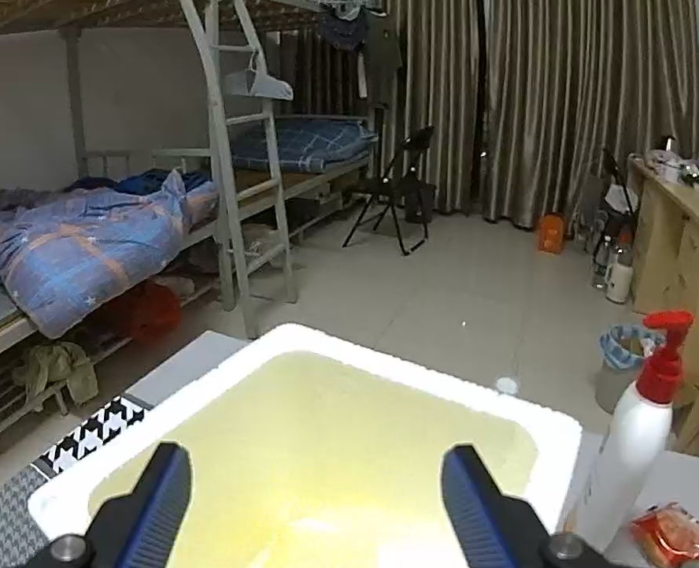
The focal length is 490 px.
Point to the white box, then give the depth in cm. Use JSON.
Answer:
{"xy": [551, 444], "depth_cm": 19.0}

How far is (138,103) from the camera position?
8.496ft

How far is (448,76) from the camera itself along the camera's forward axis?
3.434m

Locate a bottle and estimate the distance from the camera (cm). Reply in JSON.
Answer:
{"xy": [637, 444], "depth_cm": 23.4}

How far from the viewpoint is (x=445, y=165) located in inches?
145.68

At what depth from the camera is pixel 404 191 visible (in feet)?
10.584

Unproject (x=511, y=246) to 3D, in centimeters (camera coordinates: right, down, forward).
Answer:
(111.3, -26.6, 319.5)

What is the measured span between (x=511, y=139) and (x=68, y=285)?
3214 mm

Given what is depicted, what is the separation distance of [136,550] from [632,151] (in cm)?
385.2

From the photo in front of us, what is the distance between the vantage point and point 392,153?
385.2 cm

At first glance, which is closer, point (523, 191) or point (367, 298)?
point (367, 298)

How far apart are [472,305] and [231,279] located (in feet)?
3.885

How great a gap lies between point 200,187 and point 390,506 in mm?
1819

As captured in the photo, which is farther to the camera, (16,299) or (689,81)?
(689,81)

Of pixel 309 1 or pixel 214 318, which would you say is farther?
pixel 309 1

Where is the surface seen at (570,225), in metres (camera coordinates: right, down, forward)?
(1.604, -0.445, 3.240)

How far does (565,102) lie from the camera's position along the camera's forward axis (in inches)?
124.94

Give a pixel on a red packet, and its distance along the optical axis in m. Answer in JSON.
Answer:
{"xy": [677, 539], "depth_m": 0.272}

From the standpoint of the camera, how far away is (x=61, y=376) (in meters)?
1.456

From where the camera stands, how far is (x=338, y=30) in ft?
8.637
